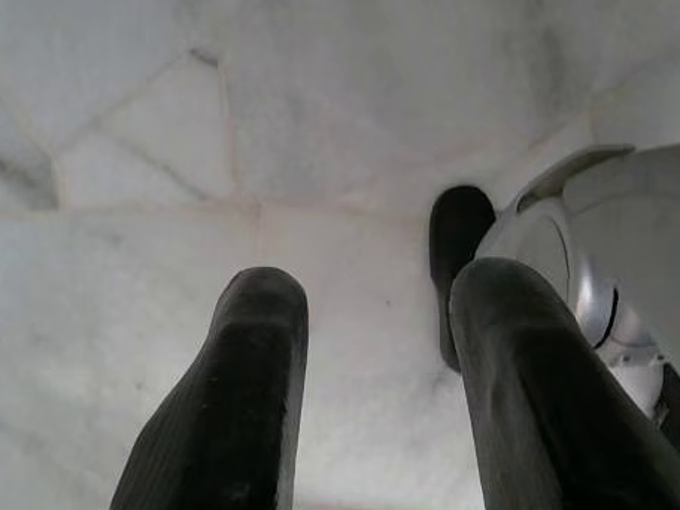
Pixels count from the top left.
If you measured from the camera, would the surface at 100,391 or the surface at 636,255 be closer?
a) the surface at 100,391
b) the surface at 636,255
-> b
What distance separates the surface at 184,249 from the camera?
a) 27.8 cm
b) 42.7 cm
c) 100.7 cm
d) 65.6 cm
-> d
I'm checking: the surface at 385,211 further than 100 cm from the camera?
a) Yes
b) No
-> b
